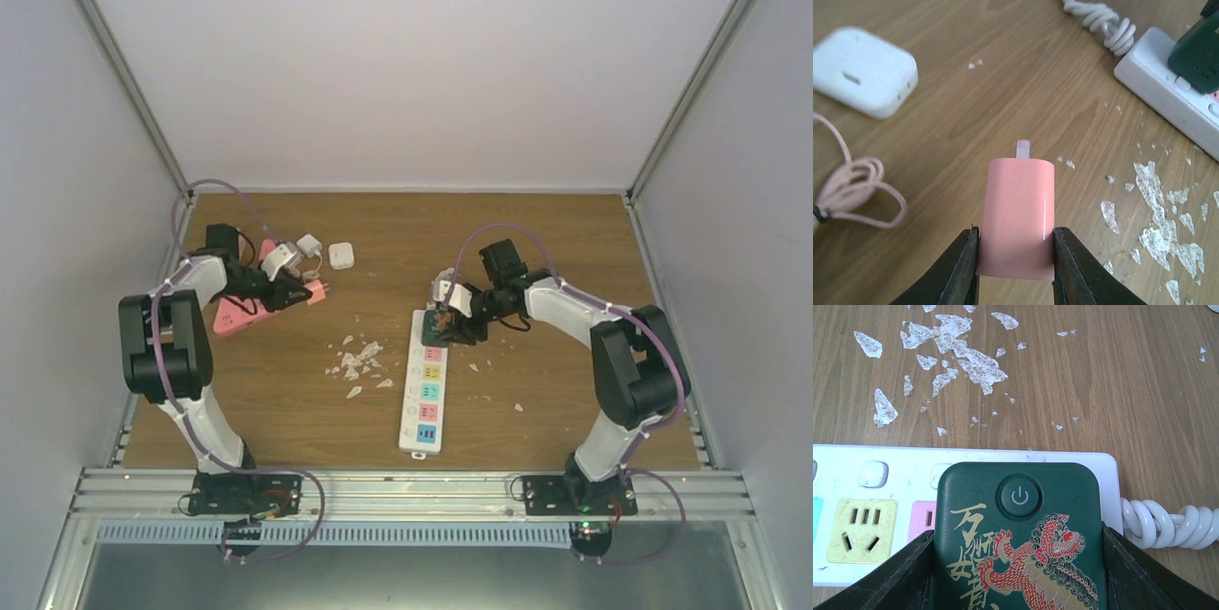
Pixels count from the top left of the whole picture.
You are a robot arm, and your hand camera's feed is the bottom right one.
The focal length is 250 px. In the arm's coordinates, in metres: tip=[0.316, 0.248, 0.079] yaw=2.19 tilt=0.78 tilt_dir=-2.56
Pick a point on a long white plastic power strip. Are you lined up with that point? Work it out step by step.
Long white plastic power strip: at (877, 470)
Spot straight below the gripper: (1017, 543)
Error right in the picture: about -0.081 m
Error up in the picture: about 0.040 m
Picture right, in the arm's axes = (cos(yaw), sin(yaw)) = (cos(2.19), sin(2.19)) = (-0.580, 0.814)
Picture up, in the arm's axes = (-sin(yaw), cos(yaw)) = (-0.814, -0.580)
Move = error right * picture right + error up * picture up = -0.081 * (-0.580, 0.814) + 0.040 * (-0.814, -0.580) = (0.014, -0.089) m
New position = tip + move = (0.316, 0.248) + (0.014, -0.089) = (0.330, 0.159) m
Distance to move = sqrt(0.014^2 + (-0.089)^2) = 0.090 m
Lined up (within 0.02 m)? 0.090 >= 0.02, so no
